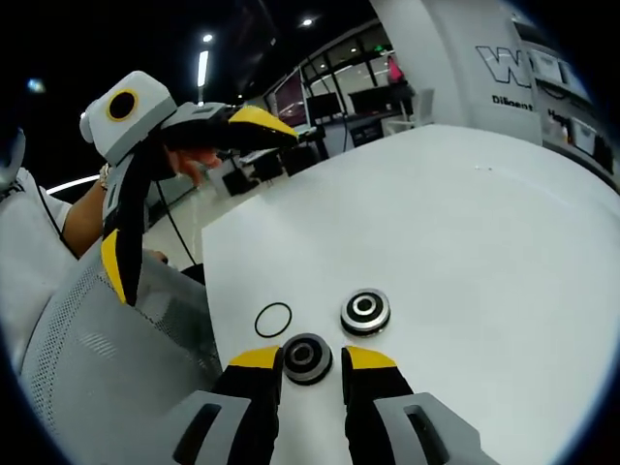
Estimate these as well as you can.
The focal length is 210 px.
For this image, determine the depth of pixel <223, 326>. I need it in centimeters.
About 21.3 cm from the camera.
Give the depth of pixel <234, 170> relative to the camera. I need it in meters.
Pixel <234, 170> sits about 3.360 m away.
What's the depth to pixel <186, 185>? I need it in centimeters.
Its depth is about 431.8 cm.
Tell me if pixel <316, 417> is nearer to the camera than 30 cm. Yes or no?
Yes
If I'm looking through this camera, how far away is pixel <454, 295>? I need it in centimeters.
It's roughly 15.2 cm from the lens.
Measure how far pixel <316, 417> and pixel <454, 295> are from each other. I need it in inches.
They're about 6.2 in apart.
